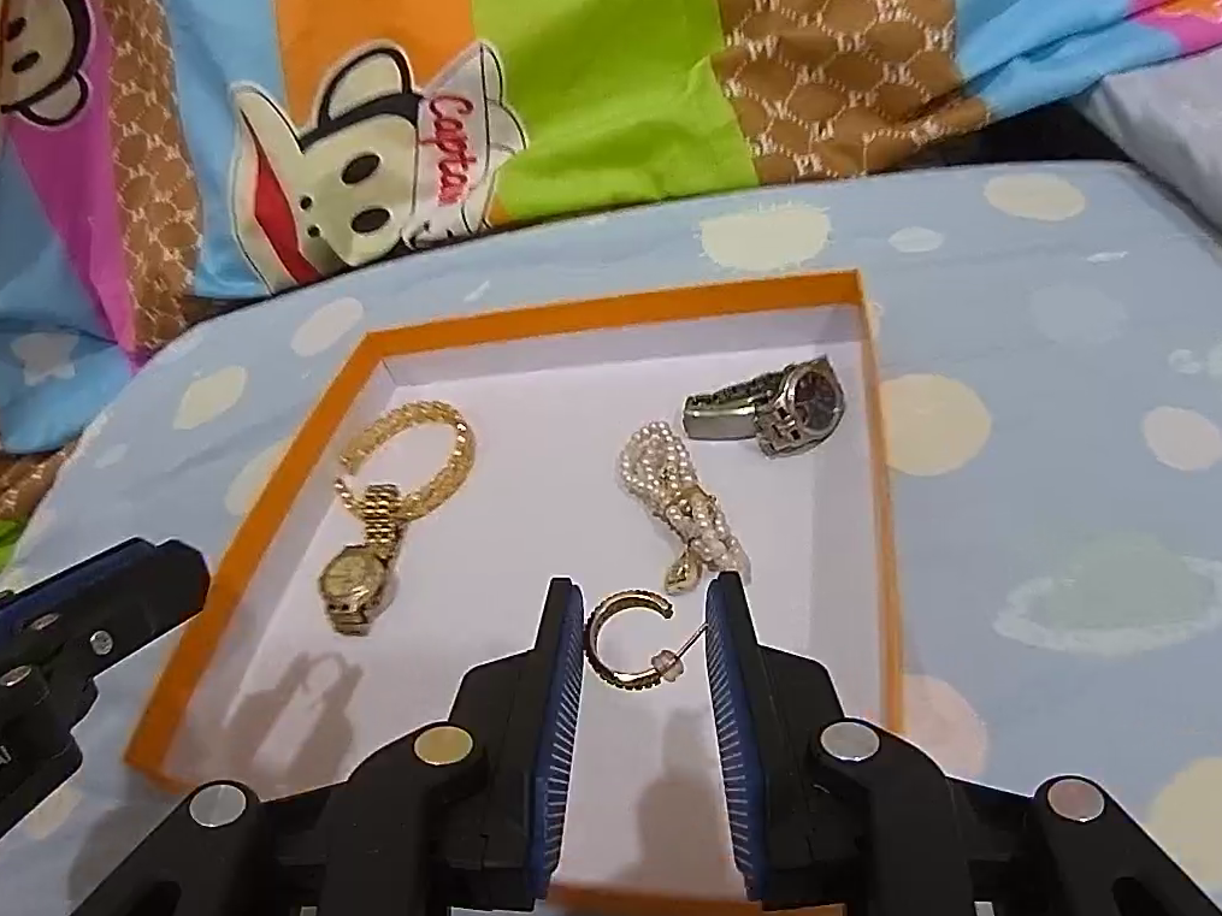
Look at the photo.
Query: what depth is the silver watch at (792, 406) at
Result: roughly 232 millimeters
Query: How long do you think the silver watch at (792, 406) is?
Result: roughly 51 millimeters
